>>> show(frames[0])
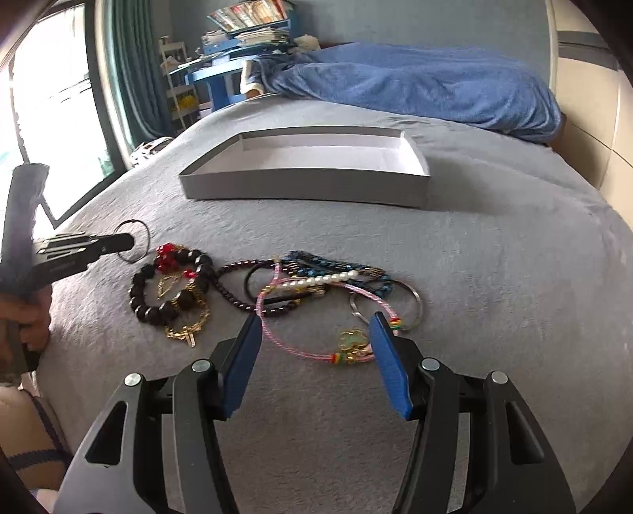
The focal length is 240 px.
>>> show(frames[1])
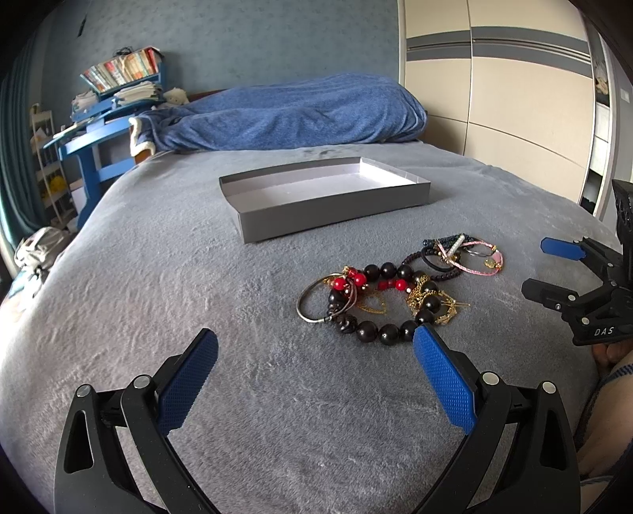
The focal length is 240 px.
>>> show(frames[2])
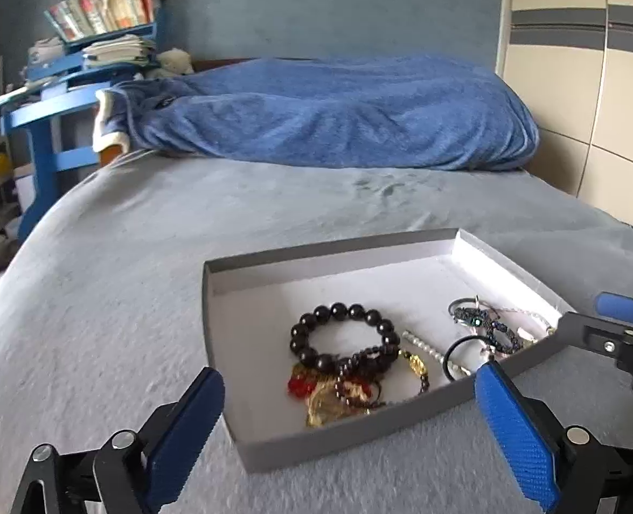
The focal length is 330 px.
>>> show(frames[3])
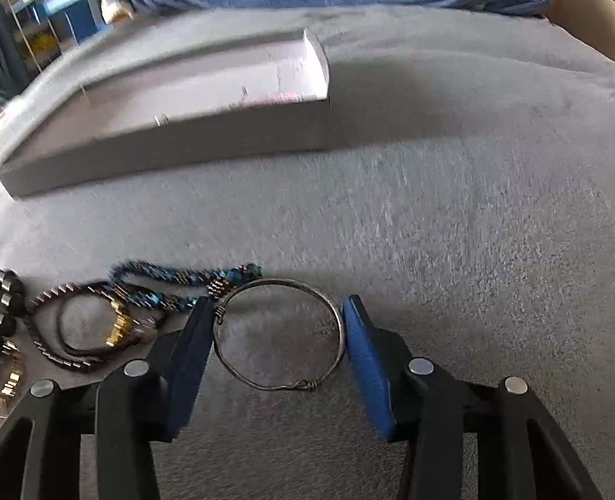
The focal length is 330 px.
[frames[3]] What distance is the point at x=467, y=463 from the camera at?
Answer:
3.3 in
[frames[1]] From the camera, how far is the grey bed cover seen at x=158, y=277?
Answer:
8.3 in
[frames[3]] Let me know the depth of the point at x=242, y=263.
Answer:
5.9 in
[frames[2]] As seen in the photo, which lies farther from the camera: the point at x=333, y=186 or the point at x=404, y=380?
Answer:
The point at x=333, y=186
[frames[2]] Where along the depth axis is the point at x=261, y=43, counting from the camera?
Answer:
55.4 in
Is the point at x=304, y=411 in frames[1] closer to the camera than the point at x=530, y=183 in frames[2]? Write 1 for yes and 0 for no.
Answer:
1
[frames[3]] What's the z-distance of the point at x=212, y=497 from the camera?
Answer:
3.3 in
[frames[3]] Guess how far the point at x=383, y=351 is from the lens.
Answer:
3.4 in
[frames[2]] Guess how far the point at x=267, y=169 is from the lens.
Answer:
30.7 in
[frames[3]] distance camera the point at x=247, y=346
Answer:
4.9 in
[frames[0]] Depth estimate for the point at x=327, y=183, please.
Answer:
9.2 in
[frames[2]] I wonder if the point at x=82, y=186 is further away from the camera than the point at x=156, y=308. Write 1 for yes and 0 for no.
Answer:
1
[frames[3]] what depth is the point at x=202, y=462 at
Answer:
3.7 in
